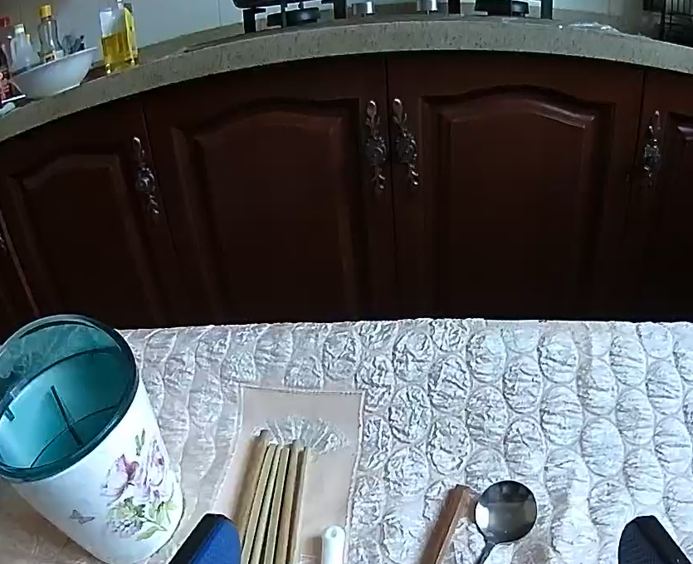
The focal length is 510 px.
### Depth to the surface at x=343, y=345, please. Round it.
Close to 16 inches.

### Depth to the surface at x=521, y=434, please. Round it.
Close to 13 inches.

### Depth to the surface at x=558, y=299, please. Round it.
Close to 34 inches.

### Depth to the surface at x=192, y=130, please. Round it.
Close to 31 inches.

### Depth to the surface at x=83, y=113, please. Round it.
Close to 31 inches.

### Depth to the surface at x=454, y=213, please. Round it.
Close to 32 inches.

